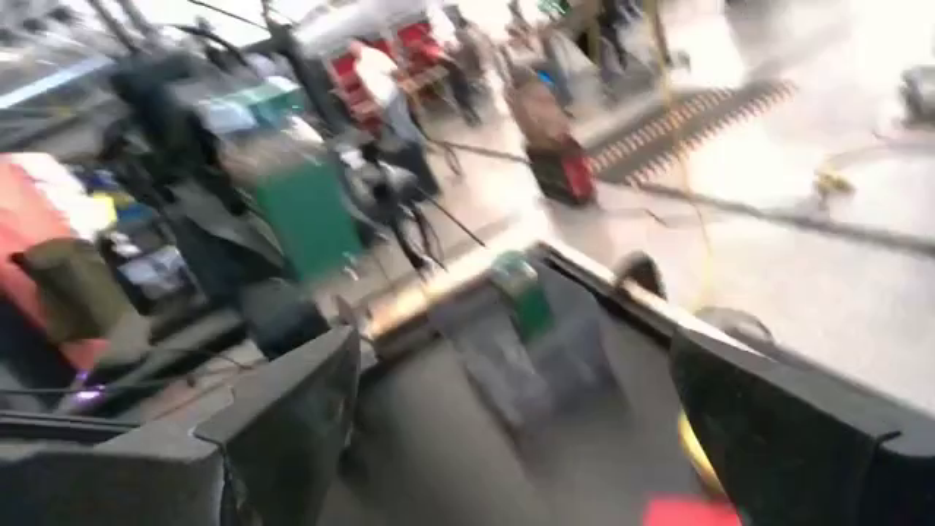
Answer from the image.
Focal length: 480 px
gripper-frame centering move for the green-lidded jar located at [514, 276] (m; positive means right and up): 0.035, -0.143
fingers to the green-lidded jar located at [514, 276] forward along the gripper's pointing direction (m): 0.399
